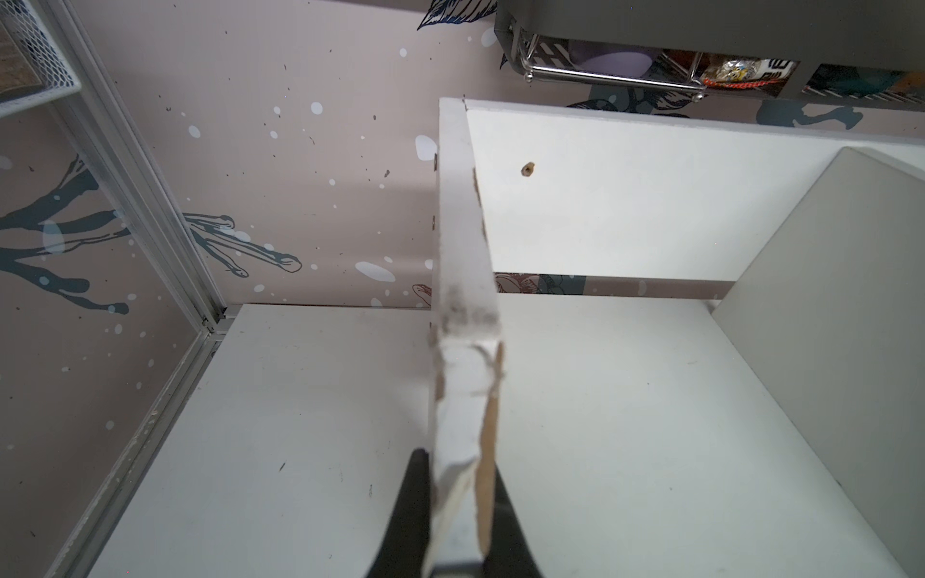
- How much further along its pointing direction must the tool tip go to reach the level of the chipped white board at (647, 197), in cm? Just the number.
= 9.5
- Determine the left-right offset of the chipped white board at (647, 197) from the fingertips. Use cm. Just the number. Positive means left.
= -9.2
